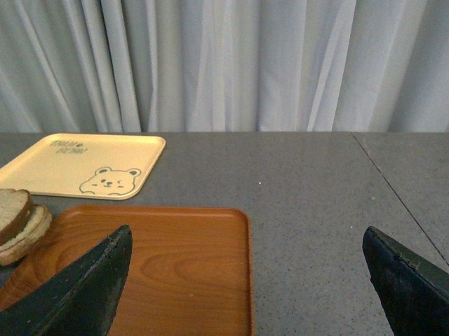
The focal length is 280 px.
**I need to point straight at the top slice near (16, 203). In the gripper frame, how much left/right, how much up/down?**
Move the gripper 11.3 inches to the left and 6.0 inches down.

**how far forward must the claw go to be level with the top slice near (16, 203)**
About 8.7 inches.

